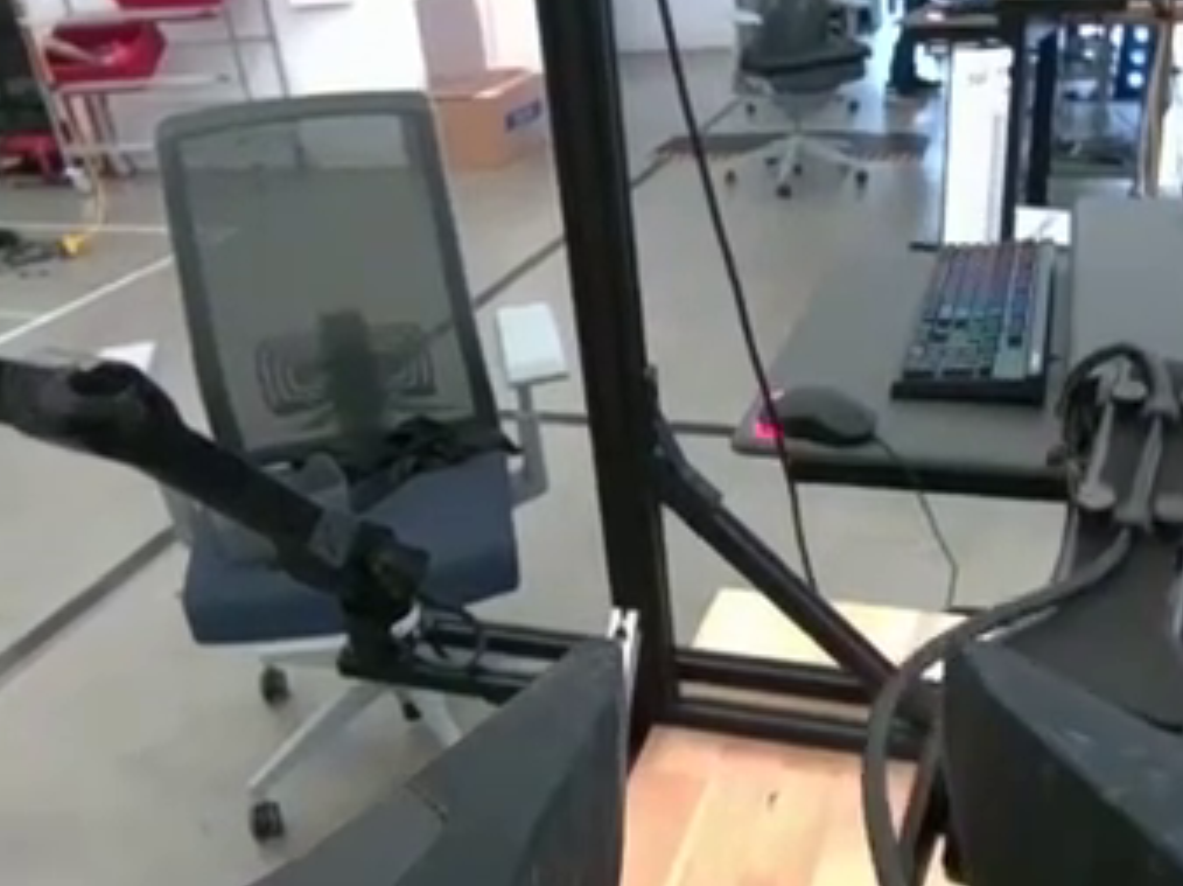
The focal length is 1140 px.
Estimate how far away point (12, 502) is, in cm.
306.1
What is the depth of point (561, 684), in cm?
9.3
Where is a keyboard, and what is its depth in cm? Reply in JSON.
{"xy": [974, 358], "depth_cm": 119.4}
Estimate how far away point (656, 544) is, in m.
0.80
